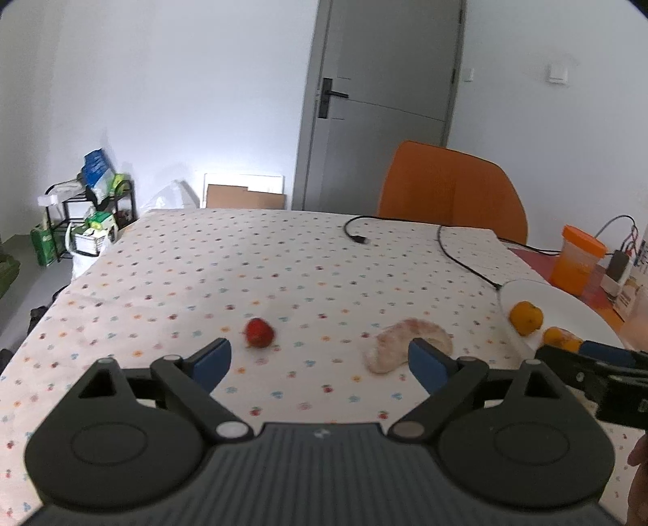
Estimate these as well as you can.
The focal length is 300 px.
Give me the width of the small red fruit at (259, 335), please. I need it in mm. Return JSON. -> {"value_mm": 24}
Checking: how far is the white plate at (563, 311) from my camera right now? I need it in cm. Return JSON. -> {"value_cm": 31}
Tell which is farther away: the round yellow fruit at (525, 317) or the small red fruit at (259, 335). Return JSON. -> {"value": "round yellow fruit"}
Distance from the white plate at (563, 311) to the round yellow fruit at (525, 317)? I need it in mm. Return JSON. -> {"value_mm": 113}
